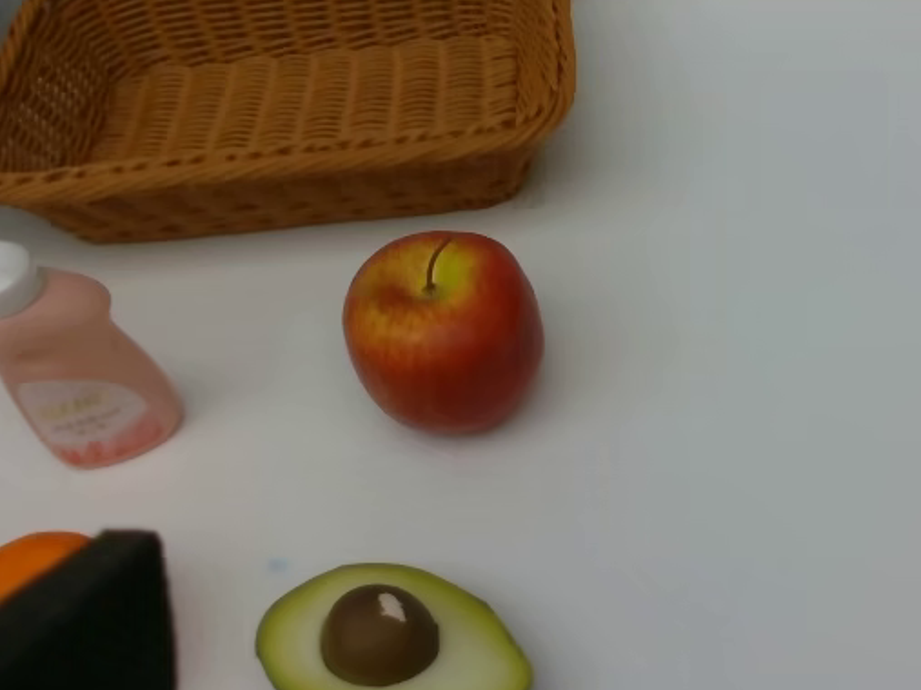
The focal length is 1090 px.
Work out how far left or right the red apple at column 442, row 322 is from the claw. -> 5.3 centimeters to the left
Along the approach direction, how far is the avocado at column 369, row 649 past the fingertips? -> 18.4 centimeters
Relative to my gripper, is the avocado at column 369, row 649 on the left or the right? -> left
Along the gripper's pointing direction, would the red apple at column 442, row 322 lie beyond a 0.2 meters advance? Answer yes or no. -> yes
